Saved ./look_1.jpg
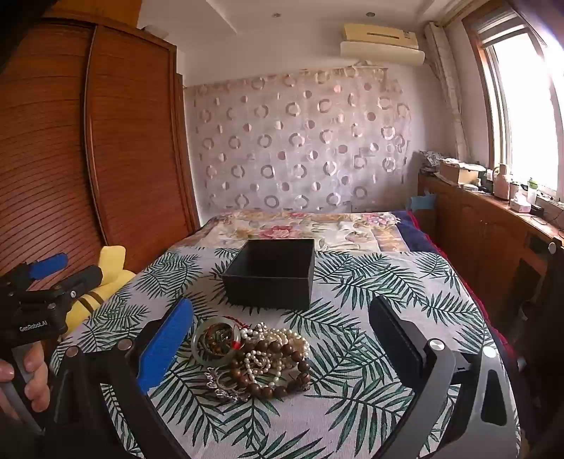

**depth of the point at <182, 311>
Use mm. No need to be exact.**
96 millimetres

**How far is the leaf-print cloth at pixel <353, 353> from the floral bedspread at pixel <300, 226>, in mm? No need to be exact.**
1192 millimetres

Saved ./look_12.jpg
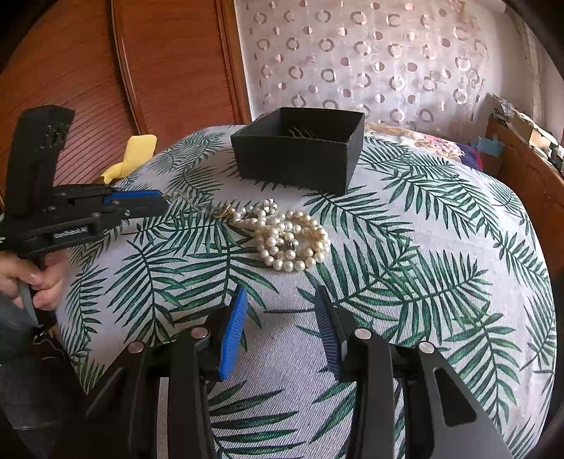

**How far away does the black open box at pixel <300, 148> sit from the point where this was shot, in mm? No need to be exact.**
191 millimetres

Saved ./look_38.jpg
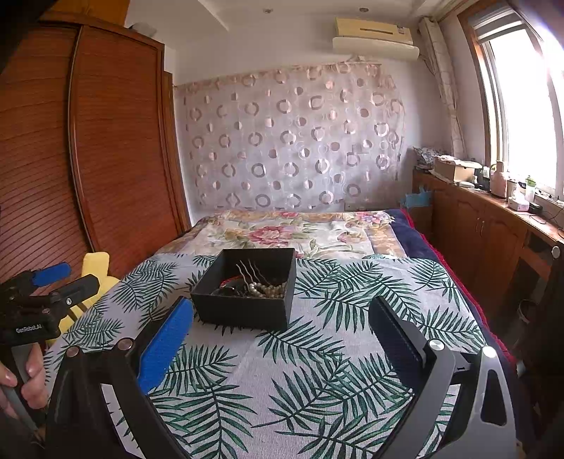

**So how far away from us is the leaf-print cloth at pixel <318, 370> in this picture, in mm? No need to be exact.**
204 millimetres

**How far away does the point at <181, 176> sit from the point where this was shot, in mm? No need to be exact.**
2180 millimetres

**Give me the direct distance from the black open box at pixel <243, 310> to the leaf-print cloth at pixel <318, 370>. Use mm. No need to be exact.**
116 millimetres

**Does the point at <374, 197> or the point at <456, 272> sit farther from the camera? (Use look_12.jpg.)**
the point at <374, 197>

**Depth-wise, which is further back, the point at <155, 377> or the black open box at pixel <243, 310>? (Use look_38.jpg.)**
the black open box at pixel <243, 310>

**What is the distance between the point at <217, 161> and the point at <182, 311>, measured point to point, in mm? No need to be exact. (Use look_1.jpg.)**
2368 millimetres

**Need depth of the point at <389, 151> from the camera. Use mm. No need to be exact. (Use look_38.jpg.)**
1824 millimetres

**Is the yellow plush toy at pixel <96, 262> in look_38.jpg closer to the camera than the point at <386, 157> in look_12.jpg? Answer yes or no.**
no

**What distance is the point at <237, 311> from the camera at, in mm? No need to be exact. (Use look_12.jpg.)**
94 millimetres

